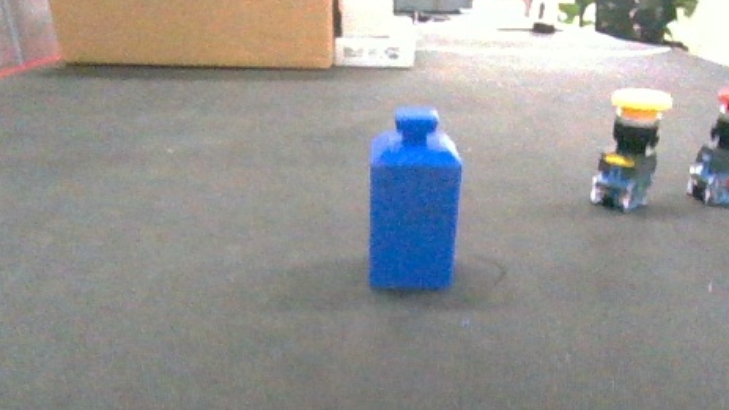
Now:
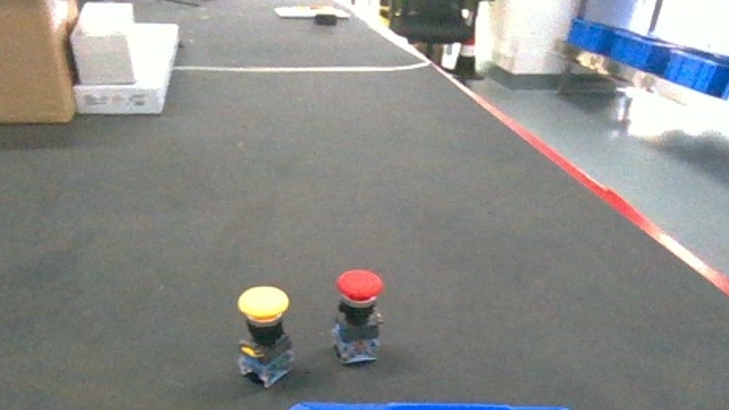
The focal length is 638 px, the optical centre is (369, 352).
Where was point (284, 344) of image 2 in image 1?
[650, 163]
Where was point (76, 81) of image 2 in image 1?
[336, 33]
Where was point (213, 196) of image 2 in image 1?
[488, 109]
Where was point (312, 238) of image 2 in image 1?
[610, 135]
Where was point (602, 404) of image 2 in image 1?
out of view
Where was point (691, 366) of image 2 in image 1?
out of view
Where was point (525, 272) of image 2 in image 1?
out of view
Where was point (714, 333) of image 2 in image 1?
out of view
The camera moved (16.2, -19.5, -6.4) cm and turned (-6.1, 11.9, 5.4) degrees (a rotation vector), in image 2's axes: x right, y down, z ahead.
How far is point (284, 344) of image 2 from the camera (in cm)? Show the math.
Same point in image 1: (650, 163)
Lens distortion: small
With the camera's turn undone = (650, 163) rotated by (6.1, -11.9, -5.4) degrees = (490, 82)
Disparity in y = 82 − 344 = -262 px
Pixels from centre = 82 − 352 = -270 px
Depth = (focal length × move down − pixels from centre × move ahead) / disparity = (638 × (-19.5) − (-270) × (-6.4)) / (-262) = (-12441 − 1728) / (-262) = -14169 / (-262) = 54.1 cm
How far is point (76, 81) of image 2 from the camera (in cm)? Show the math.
Same point in image 1: (336, 33)
Lens distortion: small
With the camera's turn undone = (336, 33) rotated by (6.1, -11.9, -5.4) degrees = (156, -61)
Disparity in y = -61 − 81 = -142 px
Pixels from centre = -61 − 352 = -413 px
Depth = (focal length × move down − pixels from centre × move ahead) / disparity = (638 × (-19.5) − (-413) × (-6.4)) / (-142) = (-12441 − 2643.2) / (-142) = -15084.2 / (-142) = 106.2 cm
